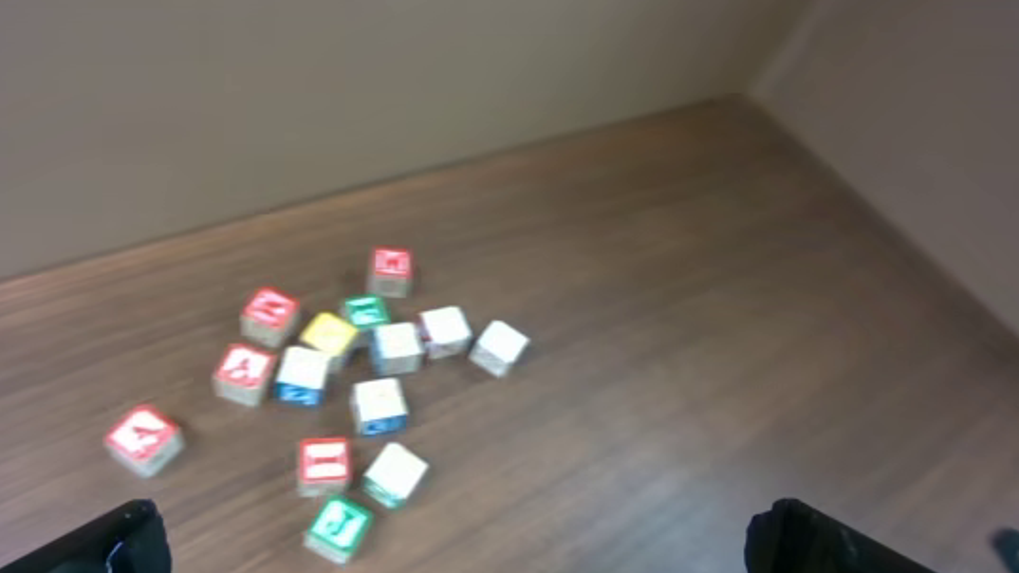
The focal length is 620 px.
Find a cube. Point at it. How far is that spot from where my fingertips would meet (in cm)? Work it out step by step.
Where the fingertips would meet: at (461, 532), depth ≈ 9.5 cm
Cube: at (145, 443), depth ≈ 39.2 cm
Forward = object depth - fingertip depth = 39.2 - 9.5 = 29.7 cm
Right of the fingertips ≈ -20.5 cm
Down from the fingertips ≈ 4.8 cm
Straight-line distance = √(forward² + right² + down²) = √(29.7² + (-20.5)² + 4.8²) = 36.4 cm
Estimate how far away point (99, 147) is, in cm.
42.2
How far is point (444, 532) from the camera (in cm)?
43.3
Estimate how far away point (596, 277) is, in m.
0.609
